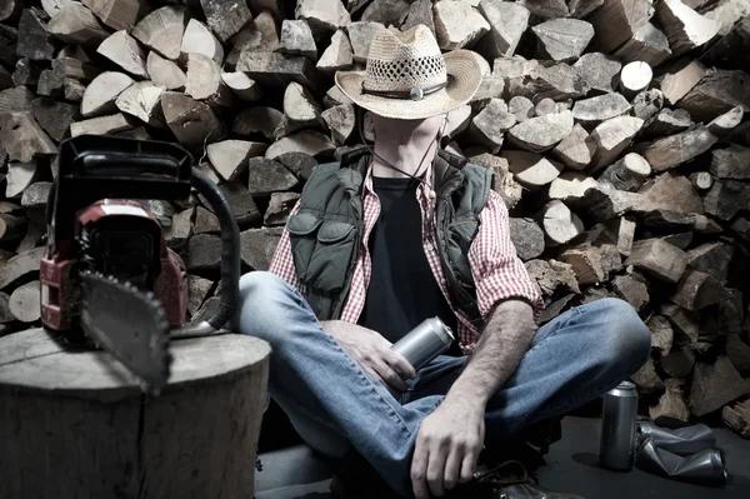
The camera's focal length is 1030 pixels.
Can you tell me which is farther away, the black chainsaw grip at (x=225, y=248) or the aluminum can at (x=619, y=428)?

The aluminum can

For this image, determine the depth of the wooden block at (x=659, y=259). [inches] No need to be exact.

100 in

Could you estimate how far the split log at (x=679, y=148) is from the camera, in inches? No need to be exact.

100 in

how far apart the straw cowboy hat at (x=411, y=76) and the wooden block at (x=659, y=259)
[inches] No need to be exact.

32 in

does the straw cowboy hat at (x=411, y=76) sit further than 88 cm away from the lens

Yes

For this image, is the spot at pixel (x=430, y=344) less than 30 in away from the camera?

No

